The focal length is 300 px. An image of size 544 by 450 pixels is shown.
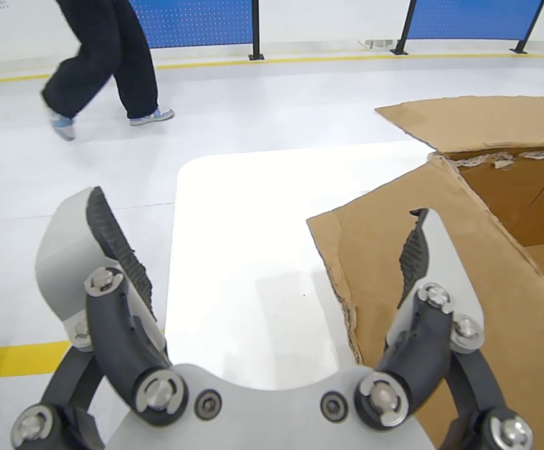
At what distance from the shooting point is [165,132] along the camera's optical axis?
1.787 m

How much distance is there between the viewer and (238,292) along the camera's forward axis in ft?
1.092

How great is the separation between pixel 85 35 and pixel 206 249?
1.514m

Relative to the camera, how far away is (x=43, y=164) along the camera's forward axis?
1.572m

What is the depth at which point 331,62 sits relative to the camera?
2568 millimetres

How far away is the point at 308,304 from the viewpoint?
0.327 metres

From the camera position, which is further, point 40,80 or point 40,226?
point 40,80

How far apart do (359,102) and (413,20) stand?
1406 mm

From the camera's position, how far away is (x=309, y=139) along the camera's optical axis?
1771mm

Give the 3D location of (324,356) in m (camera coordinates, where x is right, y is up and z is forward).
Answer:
(0.050, -0.123, 0.292)

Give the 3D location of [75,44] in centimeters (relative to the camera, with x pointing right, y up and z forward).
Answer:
(-166.5, 151.0, 229.7)

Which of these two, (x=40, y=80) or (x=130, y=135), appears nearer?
(x=130, y=135)

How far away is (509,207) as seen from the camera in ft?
1.059

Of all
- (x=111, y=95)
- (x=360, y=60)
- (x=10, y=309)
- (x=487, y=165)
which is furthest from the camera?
(x=360, y=60)

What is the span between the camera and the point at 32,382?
928 mm

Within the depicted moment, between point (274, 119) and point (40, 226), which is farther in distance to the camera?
point (274, 119)

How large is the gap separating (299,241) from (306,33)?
283.5 cm

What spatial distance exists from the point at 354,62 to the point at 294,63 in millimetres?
563

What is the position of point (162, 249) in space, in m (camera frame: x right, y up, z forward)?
(-0.451, -0.099, 1.237)

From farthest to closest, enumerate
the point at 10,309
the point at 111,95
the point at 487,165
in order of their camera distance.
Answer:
the point at 111,95, the point at 10,309, the point at 487,165

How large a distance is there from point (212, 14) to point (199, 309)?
277.3 cm

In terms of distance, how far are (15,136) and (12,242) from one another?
937 mm

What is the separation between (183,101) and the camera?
2051 mm
